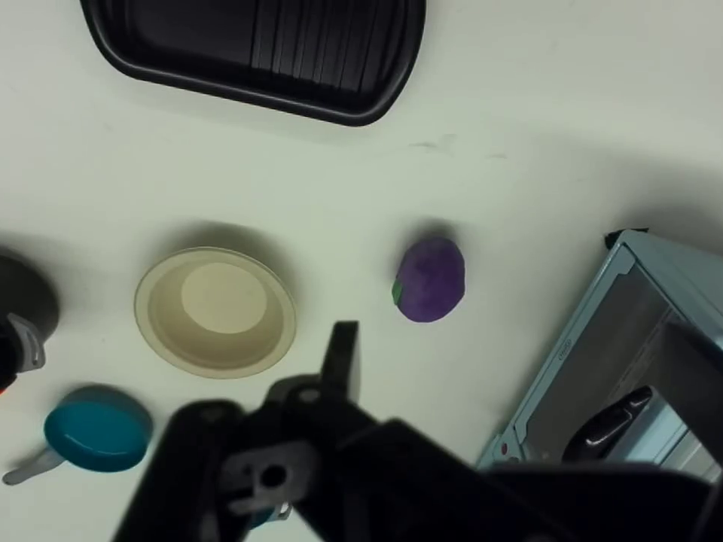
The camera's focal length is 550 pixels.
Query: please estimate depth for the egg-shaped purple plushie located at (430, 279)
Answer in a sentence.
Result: The camera is separated from the egg-shaped purple plushie located at (430, 279) by 51.1cm.
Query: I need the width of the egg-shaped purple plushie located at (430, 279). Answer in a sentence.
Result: The real-world width of the egg-shaped purple plushie located at (430, 279) is close to 6.5cm.
